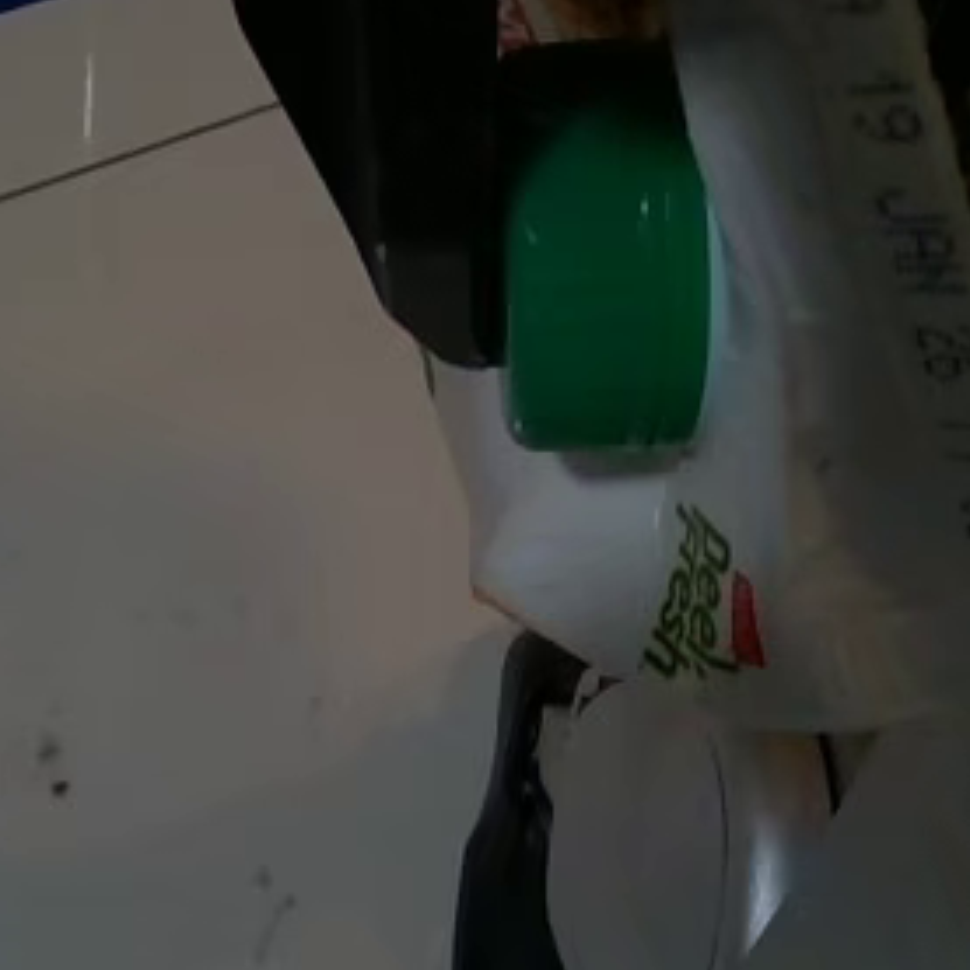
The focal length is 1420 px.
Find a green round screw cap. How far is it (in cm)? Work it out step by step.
Position in the image: (600, 288)
Endpoints: (609, 110), (609, 446)
Span in the image = 446 - 110 = 336 px
Actual span ~ 2.0 cm
Distance from the camera = focal length * actual span / span in the image = 1420 * 2.0 / 336 = 8.5 cm
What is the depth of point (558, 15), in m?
0.091
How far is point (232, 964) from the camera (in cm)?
57.0
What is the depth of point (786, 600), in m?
0.091
